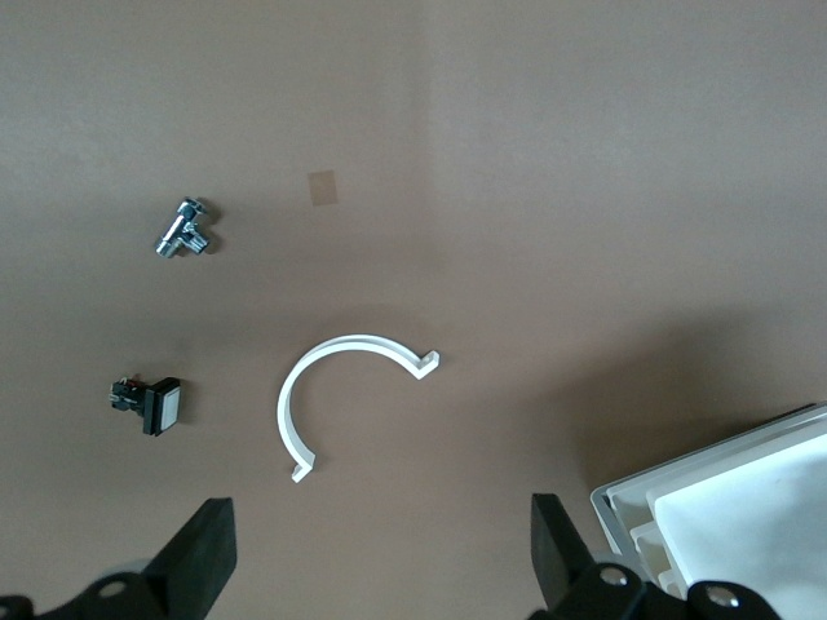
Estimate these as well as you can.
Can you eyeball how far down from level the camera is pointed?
74°.
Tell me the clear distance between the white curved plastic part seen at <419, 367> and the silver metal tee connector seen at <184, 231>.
13.5 cm.
